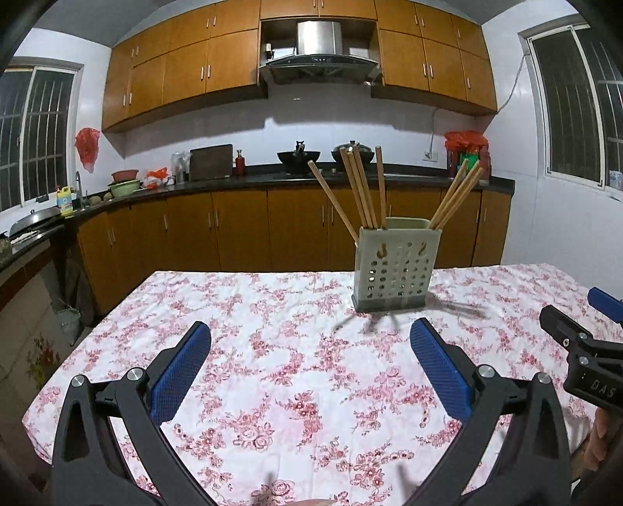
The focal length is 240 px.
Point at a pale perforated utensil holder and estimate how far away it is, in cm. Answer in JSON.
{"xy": [394, 260], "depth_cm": 35.5}
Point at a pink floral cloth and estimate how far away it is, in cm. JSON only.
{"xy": [310, 397], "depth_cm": 23.2}
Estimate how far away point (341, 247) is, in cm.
160.8
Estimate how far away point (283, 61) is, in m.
1.27
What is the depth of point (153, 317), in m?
0.35
